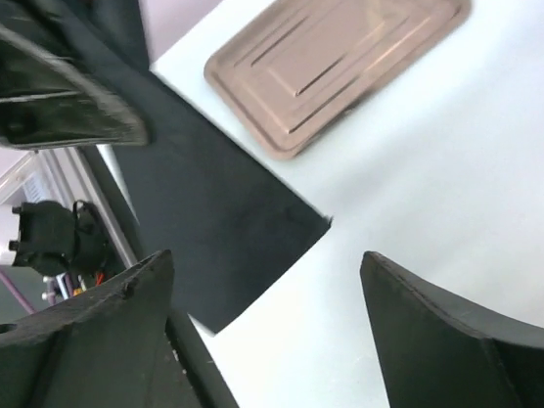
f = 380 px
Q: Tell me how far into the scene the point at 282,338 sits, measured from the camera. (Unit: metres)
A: 0.463 metres, roughly.
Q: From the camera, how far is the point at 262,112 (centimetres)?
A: Approximately 58.4 centimetres.
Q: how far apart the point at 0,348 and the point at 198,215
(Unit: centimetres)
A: Looks like 13.0 centimetres.
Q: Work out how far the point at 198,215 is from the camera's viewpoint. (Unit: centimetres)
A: Approximately 18.4 centimetres.
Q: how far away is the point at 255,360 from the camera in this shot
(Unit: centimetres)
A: Around 46.5 centimetres.
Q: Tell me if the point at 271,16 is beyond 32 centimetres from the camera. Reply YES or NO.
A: YES.
